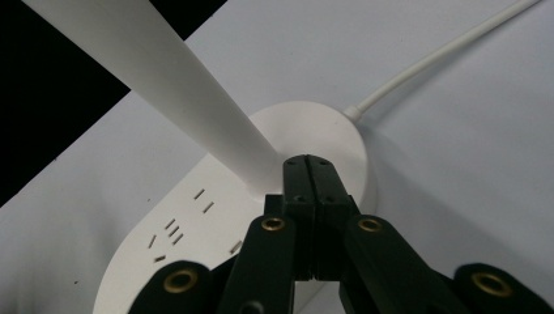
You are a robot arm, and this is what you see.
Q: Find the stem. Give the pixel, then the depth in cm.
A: 196,111, 9.6 centimeters
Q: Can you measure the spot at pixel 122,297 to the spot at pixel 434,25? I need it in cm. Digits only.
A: 26.0
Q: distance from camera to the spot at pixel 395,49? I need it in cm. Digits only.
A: 20.0
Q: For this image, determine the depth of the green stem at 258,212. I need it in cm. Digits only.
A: not found
